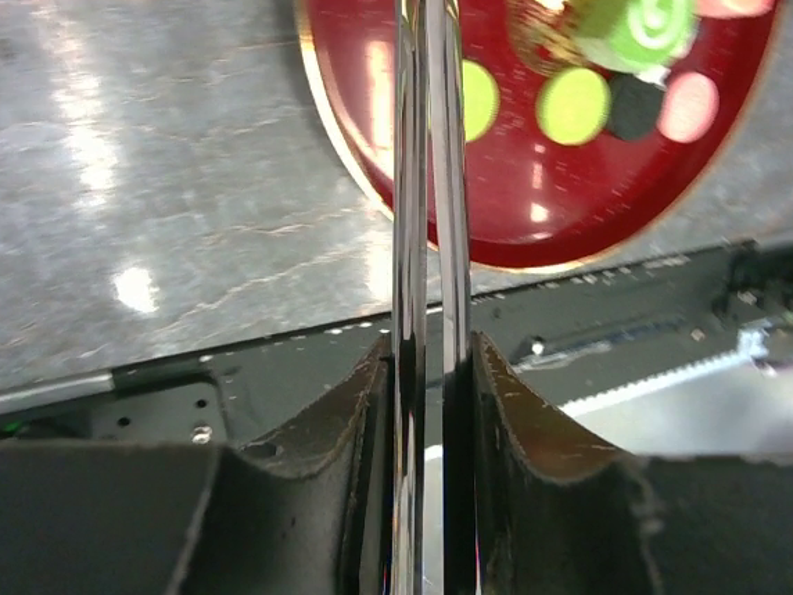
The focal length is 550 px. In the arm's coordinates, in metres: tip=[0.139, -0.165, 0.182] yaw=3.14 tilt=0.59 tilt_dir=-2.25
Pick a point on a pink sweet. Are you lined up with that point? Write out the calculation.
Pink sweet: pixel (691, 96)
Where the gripper would land: (309, 192)
Offset right in the picture: about 0.252 m
Offset up in the picture: about 0.042 m
Picture right, in the arm's axes = (cos(yaw), sin(yaw)) = (cos(3.14), sin(3.14)) = (-1.000, 0.002)
Picture up, in the arm's axes = (-sin(yaw), cos(yaw)) = (-0.002, -1.000)
Move = offset right * picture right + offset up * picture up = 0.252 * (-1.000, 0.002) + 0.042 * (-0.002, -1.000) = (-0.252, -0.041) m
Target = tip + move = (0.139, -0.165) + (-0.252, -0.041) = (-0.113, -0.206) m
Length of the move = sqrt((-0.252)^2 + (-0.041)^2) = 0.255 m
Lined up (within 0.02 m)? 0.255 >= 0.02, so no
